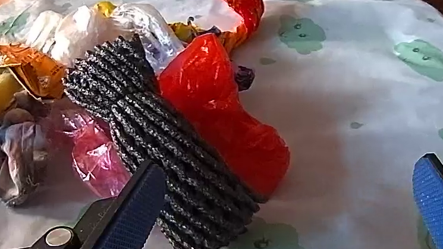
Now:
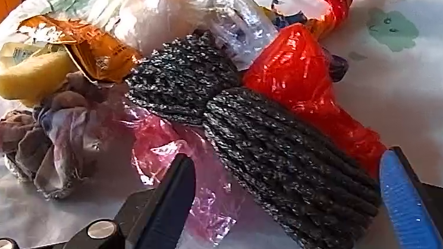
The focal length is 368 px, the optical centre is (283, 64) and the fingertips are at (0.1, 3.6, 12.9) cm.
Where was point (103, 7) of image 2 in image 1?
[39, 30]
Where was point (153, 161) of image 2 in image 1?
[89, 162]
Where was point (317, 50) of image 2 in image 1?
[221, 58]
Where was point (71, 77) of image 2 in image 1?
[18, 96]
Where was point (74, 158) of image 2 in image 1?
[27, 167]
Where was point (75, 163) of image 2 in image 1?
[27, 170]
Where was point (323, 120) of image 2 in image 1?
[229, 119]
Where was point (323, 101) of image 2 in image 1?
[230, 102]
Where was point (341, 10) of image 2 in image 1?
[251, 22]
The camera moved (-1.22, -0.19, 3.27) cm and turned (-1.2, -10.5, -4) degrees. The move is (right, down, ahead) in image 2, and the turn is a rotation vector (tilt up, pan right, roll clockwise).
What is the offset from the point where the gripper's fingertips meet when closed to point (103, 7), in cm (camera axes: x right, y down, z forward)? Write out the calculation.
Match in image 1: (39, 30)
Lens distortion: too large to triangulate
Depth by eye ~ 28.0 cm
Right of the camera ~ -15.2 cm
Down from the camera ~ -4.8 cm
Offset = (right, down, depth) - fingertips = (-15.2, -4.8, 28.0) - (0.1, 3.6, 12.9) = (-15.3, -8.4, 15.1) cm
Would the fingertips close on that exact spot? no
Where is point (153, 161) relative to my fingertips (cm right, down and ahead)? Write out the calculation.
Match in image 1: (89, 162)
Lens distortion: too large to triangulate
Depth by eye ~ 14.3 cm
Right of the camera ~ -5.5 cm
Down from the camera ~ 4.1 cm
Offset = (right, down, depth) - fingertips = (-5.5, 4.1, 14.3) - (0.1, 3.6, 12.9) = (-5.6, 0.5, 1.4) cm
Would the fingertips close on that exact spot? no
